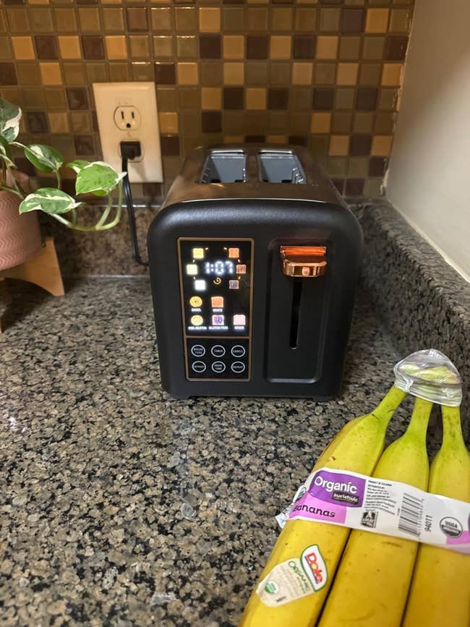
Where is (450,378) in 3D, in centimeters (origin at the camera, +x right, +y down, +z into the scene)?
(19, 6, 43)

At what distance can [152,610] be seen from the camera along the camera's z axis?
0.38 meters

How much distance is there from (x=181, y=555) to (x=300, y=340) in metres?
0.25

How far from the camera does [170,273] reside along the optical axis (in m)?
0.51

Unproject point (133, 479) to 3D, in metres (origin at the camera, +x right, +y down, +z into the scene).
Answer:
(-0.10, 0.17, 0.48)

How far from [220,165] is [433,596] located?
1.79 ft

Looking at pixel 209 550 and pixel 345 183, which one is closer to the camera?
pixel 209 550

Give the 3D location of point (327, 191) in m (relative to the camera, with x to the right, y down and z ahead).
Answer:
(0.10, -0.13, 0.52)

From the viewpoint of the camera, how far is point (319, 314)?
1.72 feet

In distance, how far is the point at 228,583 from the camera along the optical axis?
0.39 meters

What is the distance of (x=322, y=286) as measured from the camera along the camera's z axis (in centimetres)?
51

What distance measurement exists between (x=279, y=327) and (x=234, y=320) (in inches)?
2.0

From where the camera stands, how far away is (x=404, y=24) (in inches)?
28.1

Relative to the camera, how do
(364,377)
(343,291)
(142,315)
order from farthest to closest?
1. (142,315)
2. (364,377)
3. (343,291)

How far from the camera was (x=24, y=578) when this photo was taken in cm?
39

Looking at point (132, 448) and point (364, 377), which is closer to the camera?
point (132, 448)

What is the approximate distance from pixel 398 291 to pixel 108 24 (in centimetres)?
57

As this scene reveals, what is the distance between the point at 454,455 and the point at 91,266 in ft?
2.19

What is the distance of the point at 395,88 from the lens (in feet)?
2.48

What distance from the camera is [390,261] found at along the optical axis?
696 millimetres

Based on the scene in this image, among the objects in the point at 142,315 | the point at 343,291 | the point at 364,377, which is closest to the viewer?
the point at 343,291

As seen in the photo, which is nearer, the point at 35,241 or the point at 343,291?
the point at 343,291

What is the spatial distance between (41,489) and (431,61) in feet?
2.32
